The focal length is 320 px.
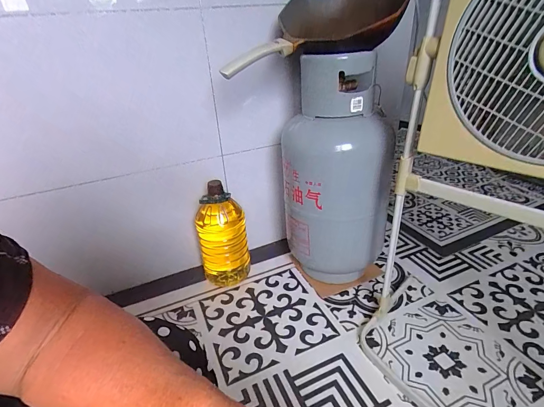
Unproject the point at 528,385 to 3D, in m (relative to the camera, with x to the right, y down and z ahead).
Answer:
(0.576, 0.410, 0.715)

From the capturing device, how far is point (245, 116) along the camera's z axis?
100.7 cm

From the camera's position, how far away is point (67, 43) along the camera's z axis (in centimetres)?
74.4

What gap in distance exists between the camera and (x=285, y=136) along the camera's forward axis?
880 millimetres

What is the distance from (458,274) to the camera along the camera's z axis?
1.027 meters

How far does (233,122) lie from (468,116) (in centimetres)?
66.8

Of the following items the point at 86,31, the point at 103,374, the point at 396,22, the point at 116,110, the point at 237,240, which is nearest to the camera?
the point at 103,374

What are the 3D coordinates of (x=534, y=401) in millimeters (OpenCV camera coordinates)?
(565, 429, 685)

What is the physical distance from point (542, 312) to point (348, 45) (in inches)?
34.94

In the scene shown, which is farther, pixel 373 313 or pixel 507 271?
pixel 507 271

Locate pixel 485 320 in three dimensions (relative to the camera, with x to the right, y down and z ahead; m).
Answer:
(0.585, 0.321, 0.873)

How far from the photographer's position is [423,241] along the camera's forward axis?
1187 millimetres

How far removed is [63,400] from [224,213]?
76.8 centimetres

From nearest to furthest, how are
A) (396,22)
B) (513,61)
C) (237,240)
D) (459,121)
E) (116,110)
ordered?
(513,61), (459,121), (396,22), (116,110), (237,240)

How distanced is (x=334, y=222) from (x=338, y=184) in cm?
11.2

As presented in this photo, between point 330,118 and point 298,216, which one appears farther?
point 298,216

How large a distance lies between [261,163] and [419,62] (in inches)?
24.56

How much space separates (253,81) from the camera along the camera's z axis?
86.1cm

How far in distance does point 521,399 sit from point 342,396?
0.382 metres

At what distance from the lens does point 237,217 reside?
996mm

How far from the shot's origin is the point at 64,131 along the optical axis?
832 mm

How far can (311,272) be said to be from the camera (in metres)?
1.055

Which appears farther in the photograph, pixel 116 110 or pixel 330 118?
pixel 116 110
